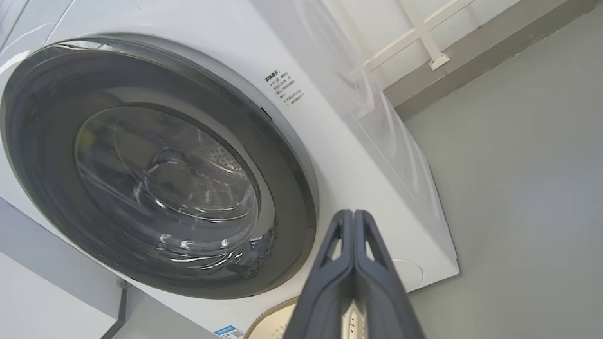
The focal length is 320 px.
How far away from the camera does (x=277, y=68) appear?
1.225 feet

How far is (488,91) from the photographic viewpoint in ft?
2.826

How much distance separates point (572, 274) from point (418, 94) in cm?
68.4

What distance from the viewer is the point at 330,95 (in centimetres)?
40.2

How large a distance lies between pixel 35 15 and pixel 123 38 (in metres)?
0.131

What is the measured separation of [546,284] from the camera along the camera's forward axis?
418 mm

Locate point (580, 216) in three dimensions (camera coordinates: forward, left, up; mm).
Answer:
(444, -444, -76)

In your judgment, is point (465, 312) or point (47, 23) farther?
point (465, 312)

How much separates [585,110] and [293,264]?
2.186 ft

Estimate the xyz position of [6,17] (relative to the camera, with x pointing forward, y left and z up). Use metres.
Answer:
(0.404, 0.357, 0.184)

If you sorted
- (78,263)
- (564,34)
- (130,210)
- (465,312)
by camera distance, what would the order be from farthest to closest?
(78,263) > (564,34) > (130,210) > (465,312)

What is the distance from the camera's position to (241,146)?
40.3 centimetres

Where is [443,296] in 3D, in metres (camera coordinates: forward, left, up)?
(0.528, -0.248, -0.224)

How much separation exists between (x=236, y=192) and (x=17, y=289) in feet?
4.470

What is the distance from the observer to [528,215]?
51.2 centimetres

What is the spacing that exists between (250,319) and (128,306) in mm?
1219

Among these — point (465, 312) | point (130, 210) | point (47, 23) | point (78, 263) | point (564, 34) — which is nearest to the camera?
point (47, 23)

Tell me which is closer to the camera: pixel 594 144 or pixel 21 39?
pixel 21 39

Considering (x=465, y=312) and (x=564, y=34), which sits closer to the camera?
(x=465, y=312)

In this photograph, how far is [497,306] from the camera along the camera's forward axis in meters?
0.447

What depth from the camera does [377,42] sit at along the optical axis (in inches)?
39.70

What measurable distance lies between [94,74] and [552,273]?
66.2 cm

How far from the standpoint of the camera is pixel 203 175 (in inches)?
20.84
